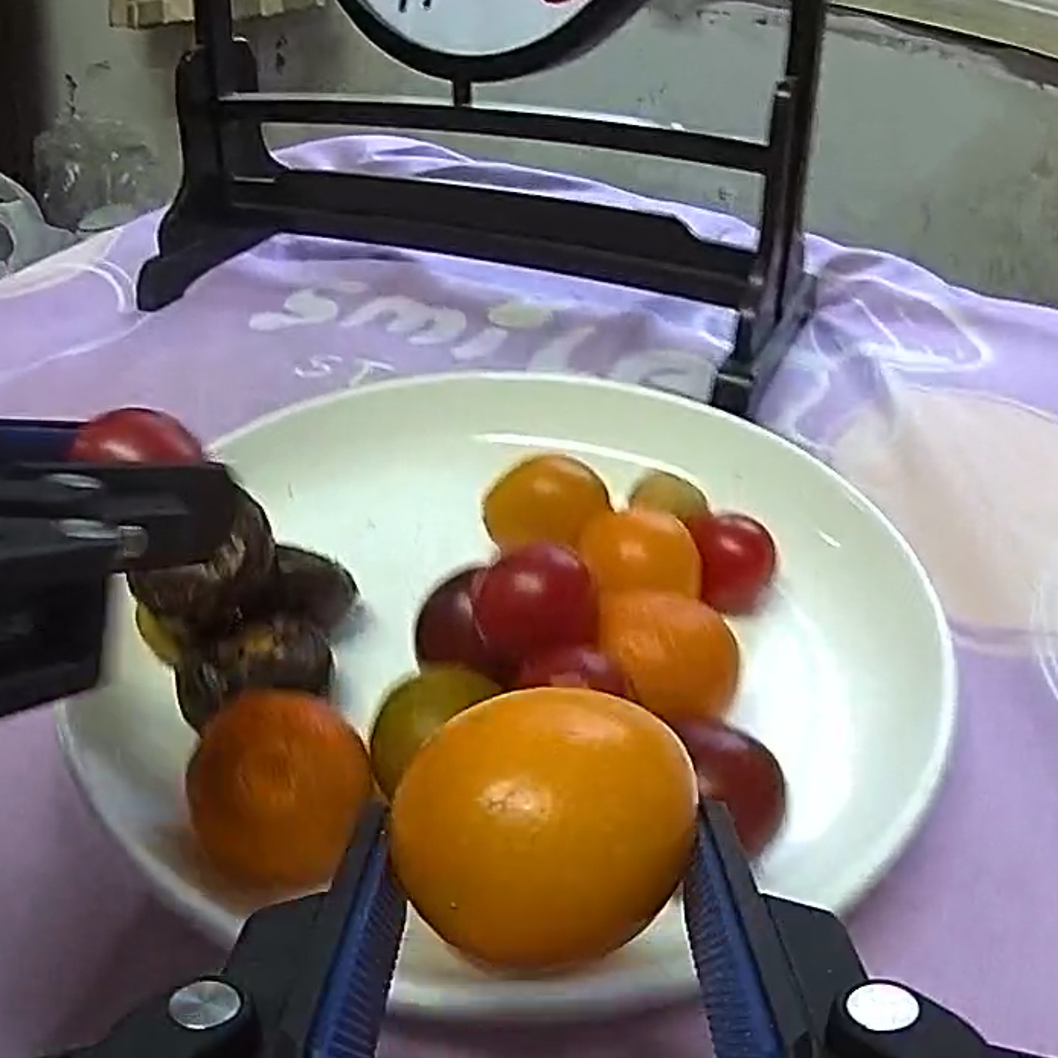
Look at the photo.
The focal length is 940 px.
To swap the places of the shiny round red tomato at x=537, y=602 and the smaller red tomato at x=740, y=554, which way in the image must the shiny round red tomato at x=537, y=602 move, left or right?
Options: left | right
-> right
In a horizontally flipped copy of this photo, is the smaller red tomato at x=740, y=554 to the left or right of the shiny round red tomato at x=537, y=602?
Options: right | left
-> left
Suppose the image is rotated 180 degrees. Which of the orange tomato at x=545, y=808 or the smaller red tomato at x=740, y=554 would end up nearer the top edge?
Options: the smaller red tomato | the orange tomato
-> the orange tomato
